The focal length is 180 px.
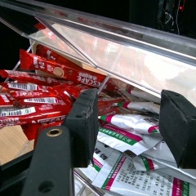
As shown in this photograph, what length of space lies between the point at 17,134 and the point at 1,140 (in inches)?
1.41

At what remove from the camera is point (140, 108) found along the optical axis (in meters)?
0.168

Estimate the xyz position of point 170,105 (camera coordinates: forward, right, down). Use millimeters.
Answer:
(84, 36, 4)

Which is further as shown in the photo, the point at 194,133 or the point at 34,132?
the point at 34,132

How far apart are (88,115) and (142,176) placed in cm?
9.4

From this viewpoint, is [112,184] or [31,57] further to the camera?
[31,57]

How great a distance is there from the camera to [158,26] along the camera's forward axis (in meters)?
1.636

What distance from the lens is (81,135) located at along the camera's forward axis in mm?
76

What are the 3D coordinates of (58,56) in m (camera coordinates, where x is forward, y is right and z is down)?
(0.235, -0.050, -0.054)

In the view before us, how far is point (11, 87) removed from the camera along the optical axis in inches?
8.53

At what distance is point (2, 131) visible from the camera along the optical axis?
1.507 feet

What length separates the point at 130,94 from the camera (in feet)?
0.632

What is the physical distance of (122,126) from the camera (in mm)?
159

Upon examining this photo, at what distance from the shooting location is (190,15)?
1662mm

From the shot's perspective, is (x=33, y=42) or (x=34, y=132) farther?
(x=33, y=42)

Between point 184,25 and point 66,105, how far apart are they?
1928 millimetres
